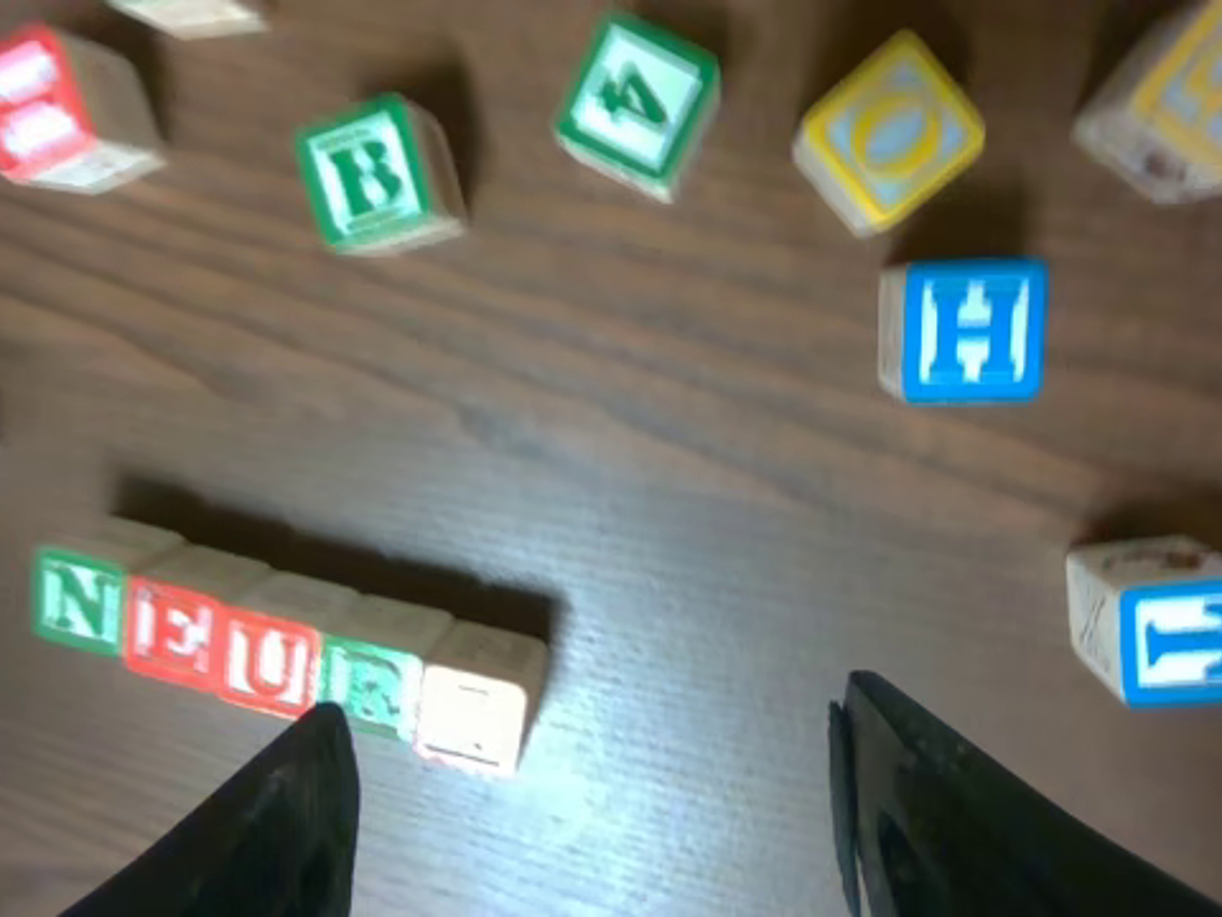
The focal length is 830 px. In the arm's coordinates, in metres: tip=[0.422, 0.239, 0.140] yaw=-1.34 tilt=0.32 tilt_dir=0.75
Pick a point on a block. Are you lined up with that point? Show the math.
Block: pixel (1167, 602)
Spot straight below the gripper: (659, 502)
Error right in the picture ≈ 0.121 m
Error up in the picture ≈ -0.014 m
Picture right, in the arm's axes = (cos(yaw), sin(yaw)) = (cos(-1.34), sin(-1.34)) = (0.229, -0.973)
Picture up, in the arm's axes = (-sin(yaw), cos(yaw)) = (0.973, 0.229)
Move = error right * picture right + error up * picture up = 0.121 * (0.229, -0.973) + (-0.014) * (0.973, 0.229) = (0.014, -0.121) m
Target = tip + move = (0.422, 0.239) + (0.014, -0.121) = (0.436, 0.118) m
Distance to move = sqrt(0.014^2 + (-0.121)^2) = 0.122 m
Lined up (within 0.02 m)? 0.122 >= 0.02, so no
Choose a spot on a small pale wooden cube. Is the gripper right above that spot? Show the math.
Small pale wooden cube: pixel (487, 663)
Spot straight below the gripper: (659, 502)
Error right in the picture ≈ -0.046 m
Error up in the picture ≈ -0.045 m
Picture right, in the arm's axes = (cos(yaw), sin(yaw)) = (cos(-1.34), sin(-1.34)) = (0.229, -0.973)
Picture up, in the arm's axes = (-sin(yaw), cos(yaw)) = (0.973, 0.229)
Move = error right * picture right + error up * picture up = -0.046 * (0.229, -0.973) + (-0.045) * (0.973, 0.229) = (-0.054, 0.034) m
Target = tip + move = (0.422, 0.239) + (-0.054, 0.034) = (0.368, 0.273) m
Distance to move = sqrt((-0.054)^2 + 0.034^2) = 0.064 m
Lined up (within 0.02 m)? 0.064 >= 0.02, so no
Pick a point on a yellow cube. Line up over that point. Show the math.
Yellow cube: pixel (889, 138)
Spot straight below the gripper: (659, 502)
Error right in the picture ≈ 0.051 m
Error up in the picture ≈ 0.091 m
Picture right, in the arm's axes = (cos(yaw), sin(yaw)) = (cos(-1.34), sin(-1.34)) = (0.229, -0.973)
Picture up, in the arm's axes = (-sin(yaw), cos(yaw)) = (0.973, 0.229)
Move = error right * picture right + error up * picture up = 0.051 * (0.229, -0.973) + 0.091 * (0.973, 0.229) = (0.100, -0.029) m
Target = tip + move = (0.422, 0.239) + (0.100, -0.029) = (0.522, 0.210) m
Distance to move = sqrt(0.100^2 + (-0.029)^2) = 0.104 m
Lined up before moving (within 0.02 m)? 0.104 >= 0.02, so no
